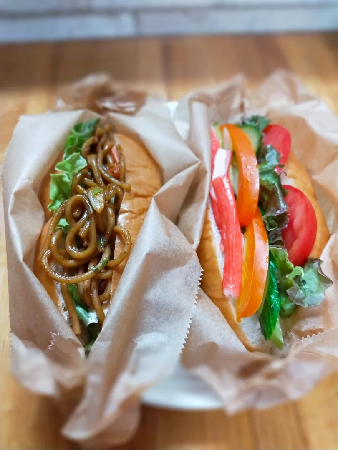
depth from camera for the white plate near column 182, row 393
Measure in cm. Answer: 29.1 cm.
